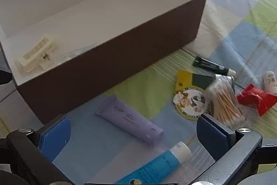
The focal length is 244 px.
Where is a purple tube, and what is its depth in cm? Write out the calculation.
Location: (130, 123)
Opposite edges: (123, 130), (136, 111)
Apparent size = √((136 - 123)² + (130 - 111)²) = 23 px
Physical size ≈ 3.7 cm
Distance from the camera = focal length × physical size / apparent size = 244 × 3.7 / 23 = 39.3 cm
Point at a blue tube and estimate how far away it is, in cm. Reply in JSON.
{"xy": [158, 166], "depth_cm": 31.8}
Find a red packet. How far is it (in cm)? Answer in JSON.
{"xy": [258, 97], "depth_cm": 36.5}
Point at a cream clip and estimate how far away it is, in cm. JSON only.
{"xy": [37, 55], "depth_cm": 43.6}
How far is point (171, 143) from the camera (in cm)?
36.1
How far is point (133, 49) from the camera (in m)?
0.39
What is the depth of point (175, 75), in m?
0.44
